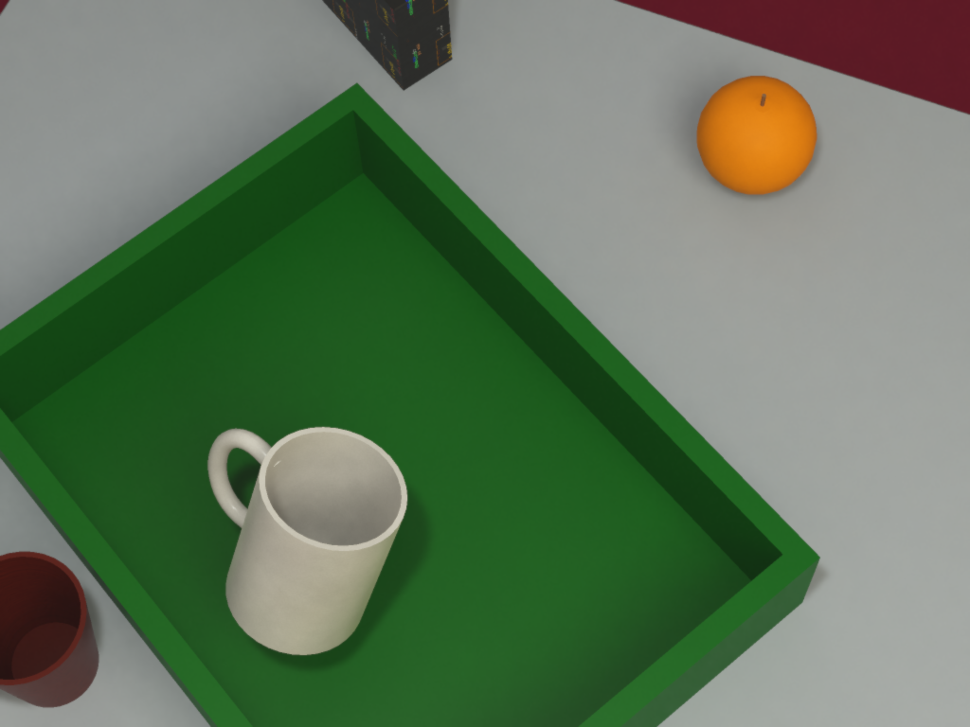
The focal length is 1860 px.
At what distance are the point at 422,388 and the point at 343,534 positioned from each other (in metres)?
0.143

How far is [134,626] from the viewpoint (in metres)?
1.038

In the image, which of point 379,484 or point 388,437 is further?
point 388,437

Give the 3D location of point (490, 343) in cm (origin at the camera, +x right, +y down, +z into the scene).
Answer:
(0.3, -1.2, 113.2)

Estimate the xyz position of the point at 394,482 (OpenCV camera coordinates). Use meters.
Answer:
(-0.046, 0.060, 0.947)

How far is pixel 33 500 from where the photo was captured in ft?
3.601

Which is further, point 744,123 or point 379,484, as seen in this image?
point 744,123

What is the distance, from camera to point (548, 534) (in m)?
1.077

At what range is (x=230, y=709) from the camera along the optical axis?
0.963 metres

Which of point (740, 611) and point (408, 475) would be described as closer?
point (740, 611)

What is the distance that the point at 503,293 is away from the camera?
43.56 inches

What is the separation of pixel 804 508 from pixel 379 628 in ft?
0.839

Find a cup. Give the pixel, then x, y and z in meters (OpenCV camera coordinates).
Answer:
(44, 631), at (-0.250, 0.152, 1.058)

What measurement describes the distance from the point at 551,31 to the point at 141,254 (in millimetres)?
327

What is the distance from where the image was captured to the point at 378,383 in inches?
44.18

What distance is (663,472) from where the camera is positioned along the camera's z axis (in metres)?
1.070

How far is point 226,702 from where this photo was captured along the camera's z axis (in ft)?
3.166

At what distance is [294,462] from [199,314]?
0.216 m
